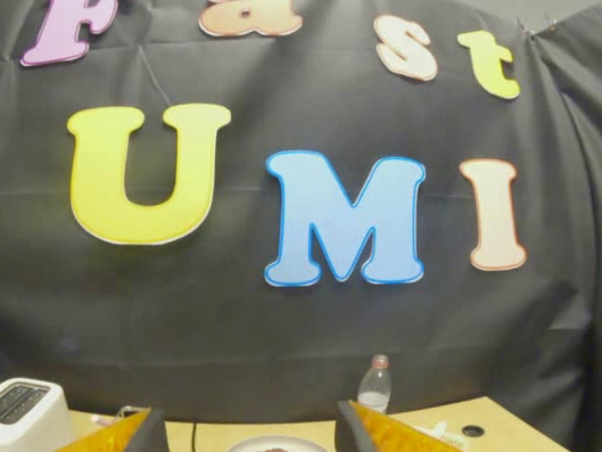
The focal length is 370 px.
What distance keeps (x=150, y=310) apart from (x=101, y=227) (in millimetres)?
216

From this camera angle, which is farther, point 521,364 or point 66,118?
point 521,364

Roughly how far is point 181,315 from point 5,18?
42.60 inches

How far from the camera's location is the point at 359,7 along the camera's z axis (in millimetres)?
823

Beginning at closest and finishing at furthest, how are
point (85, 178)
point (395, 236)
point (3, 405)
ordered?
point (3, 405), point (85, 178), point (395, 236)

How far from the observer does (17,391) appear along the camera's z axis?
0.418 metres

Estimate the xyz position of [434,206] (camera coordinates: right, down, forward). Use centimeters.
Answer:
(30.8, -5.3, 79.8)

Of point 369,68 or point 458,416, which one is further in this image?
point 369,68

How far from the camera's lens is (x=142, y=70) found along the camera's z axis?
69.3 centimetres

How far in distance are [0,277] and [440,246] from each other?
99.0 centimetres

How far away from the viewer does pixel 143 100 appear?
688 millimetres

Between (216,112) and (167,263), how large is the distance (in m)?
0.368

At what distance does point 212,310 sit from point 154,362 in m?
0.181

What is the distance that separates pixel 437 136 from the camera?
81.8 centimetres

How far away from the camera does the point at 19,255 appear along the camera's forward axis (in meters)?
0.592

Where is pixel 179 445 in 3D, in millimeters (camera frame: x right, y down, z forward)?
(-221, 489, 560)

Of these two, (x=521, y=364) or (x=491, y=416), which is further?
(x=521, y=364)

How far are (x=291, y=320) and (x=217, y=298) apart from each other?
0.526ft

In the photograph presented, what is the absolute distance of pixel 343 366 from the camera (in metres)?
0.741

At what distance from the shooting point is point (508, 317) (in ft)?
2.677

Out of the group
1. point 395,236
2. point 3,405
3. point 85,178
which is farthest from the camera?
point 395,236

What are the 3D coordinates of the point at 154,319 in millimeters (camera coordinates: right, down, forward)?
(-290, 212, 660)

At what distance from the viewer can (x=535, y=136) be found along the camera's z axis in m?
0.898
